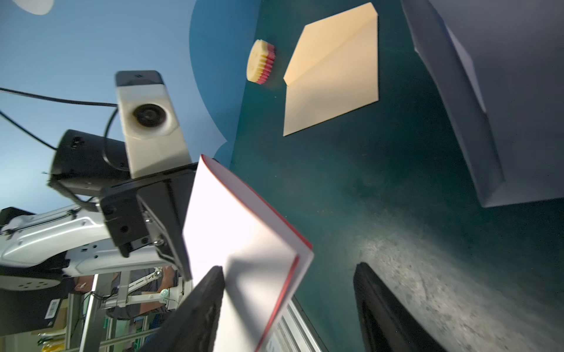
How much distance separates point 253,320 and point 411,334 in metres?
0.06

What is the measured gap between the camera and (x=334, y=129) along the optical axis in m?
0.30

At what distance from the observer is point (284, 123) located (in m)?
0.43

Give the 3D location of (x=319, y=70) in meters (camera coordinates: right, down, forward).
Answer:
(0.065, -0.157, 0.350)

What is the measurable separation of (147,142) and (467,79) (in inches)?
10.61

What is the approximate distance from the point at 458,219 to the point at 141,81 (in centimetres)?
27.0

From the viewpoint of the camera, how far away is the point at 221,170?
4.44 inches

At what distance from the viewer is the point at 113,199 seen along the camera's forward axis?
15.6cm

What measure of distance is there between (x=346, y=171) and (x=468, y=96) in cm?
13.9

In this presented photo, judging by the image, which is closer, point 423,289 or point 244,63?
point 423,289

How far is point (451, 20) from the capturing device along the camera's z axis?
0.606ft

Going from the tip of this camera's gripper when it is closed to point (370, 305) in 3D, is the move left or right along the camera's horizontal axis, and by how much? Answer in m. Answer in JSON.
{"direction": "right", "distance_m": 0.036}

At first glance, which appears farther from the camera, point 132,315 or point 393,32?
point 132,315

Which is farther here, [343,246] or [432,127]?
[343,246]

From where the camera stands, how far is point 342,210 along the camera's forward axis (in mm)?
269

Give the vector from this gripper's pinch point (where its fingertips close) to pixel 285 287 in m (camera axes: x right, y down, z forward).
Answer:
(0.001, -0.006, -0.017)

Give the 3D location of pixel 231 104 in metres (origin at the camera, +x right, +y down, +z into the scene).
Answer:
(-0.183, -0.207, 0.722)

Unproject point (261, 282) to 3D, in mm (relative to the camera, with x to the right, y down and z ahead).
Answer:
(-9, 46, 84)

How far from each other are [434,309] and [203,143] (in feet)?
2.34

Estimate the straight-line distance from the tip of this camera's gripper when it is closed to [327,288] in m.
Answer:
0.22

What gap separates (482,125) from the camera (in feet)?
0.52

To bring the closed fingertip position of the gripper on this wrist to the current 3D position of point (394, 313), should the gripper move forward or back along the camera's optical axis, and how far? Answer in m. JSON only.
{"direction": "back", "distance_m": 0.025}

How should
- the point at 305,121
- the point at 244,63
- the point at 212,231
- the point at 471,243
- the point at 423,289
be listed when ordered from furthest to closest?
the point at 244,63 → the point at 305,121 → the point at 423,289 → the point at 471,243 → the point at 212,231

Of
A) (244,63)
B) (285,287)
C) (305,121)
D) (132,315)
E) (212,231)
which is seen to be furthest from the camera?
(132,315)

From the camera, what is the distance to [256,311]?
87mm

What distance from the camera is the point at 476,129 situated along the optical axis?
161 millimetres

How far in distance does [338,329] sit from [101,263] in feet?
1.50
